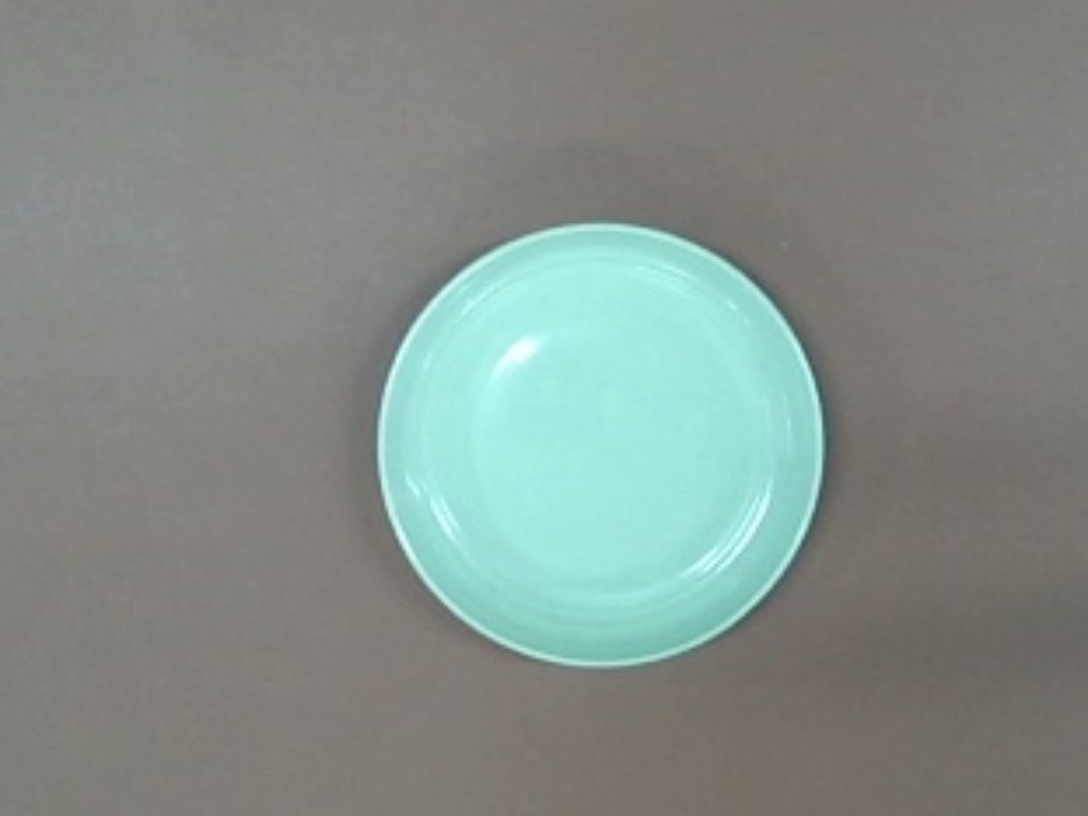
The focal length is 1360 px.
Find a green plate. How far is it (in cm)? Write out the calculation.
Position in the image: (599, 450)
Opposite edges: (376, 446), (823, 446)
Span in the image = 823 - 376 = 447 px
Physical span: about 20.1 cm
Distance = focal length * physical span / span in the image = 1360 * 20.1 / 447 = 61.2 cm
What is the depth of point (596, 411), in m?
0.628
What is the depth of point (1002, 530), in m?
0.647
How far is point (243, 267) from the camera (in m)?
0.617
